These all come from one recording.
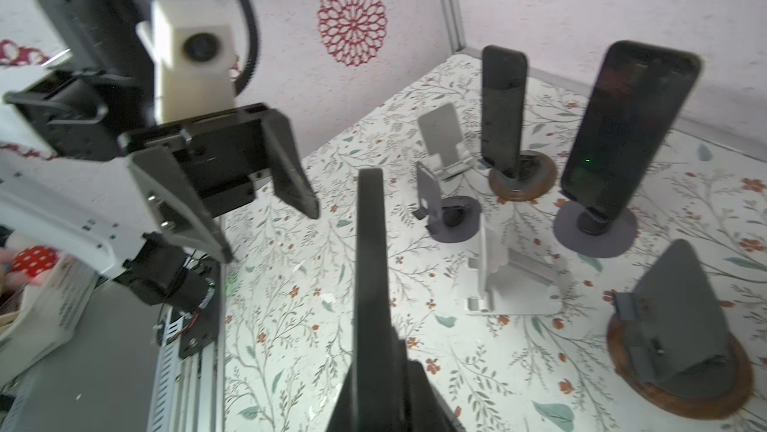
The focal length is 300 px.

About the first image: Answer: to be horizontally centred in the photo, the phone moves left.
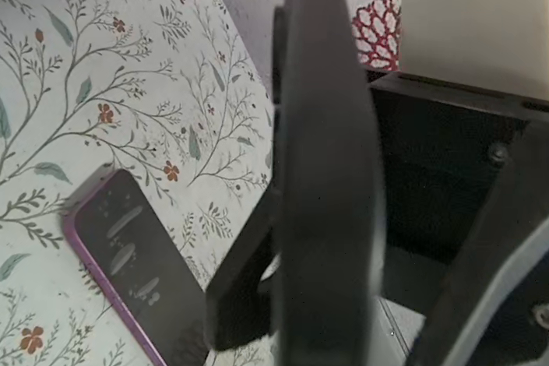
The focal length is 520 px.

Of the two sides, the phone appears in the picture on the left.
